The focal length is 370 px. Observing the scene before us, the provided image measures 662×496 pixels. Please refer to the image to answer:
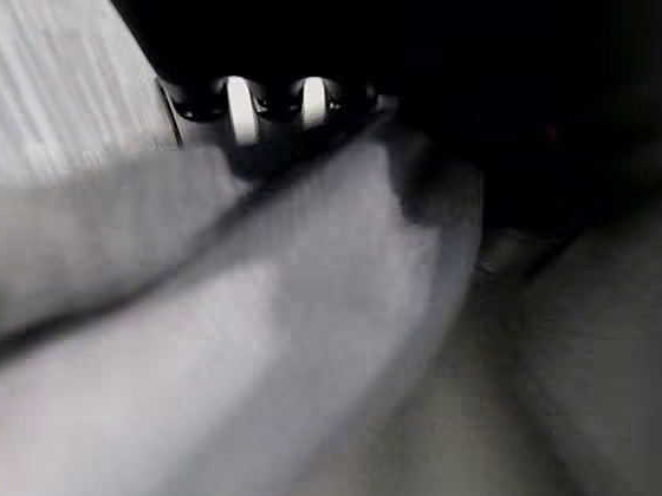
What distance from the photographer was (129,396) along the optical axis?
0.059m

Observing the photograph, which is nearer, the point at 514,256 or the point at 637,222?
the point at 637,222

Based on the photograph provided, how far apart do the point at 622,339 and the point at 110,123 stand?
11.6 cm

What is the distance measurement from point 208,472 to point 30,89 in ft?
0.260

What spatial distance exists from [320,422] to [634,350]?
0.064 metres

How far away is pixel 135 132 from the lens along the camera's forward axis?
8.1 centimetres

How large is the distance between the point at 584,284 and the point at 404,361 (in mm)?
44

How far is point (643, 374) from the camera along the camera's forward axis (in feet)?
0.232

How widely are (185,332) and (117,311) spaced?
14 millimetres

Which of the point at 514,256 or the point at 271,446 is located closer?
the point at 271,446

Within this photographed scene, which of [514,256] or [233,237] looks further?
[514,256]

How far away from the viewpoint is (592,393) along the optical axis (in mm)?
75

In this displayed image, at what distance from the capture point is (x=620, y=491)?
6.9cm

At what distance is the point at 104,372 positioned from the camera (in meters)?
0.060

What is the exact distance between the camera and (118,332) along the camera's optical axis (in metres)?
0.064

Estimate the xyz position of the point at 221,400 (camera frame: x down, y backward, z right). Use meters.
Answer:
(0.027, -0.063, -0.019)

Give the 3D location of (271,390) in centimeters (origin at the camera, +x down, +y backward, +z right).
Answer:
(2.6, -6.8, -1.1)

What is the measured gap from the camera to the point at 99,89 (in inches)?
3.02

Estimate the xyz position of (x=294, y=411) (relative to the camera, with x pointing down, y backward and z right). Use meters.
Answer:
(0.031, -0.069, -0.007)

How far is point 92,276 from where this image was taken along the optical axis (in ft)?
0.245
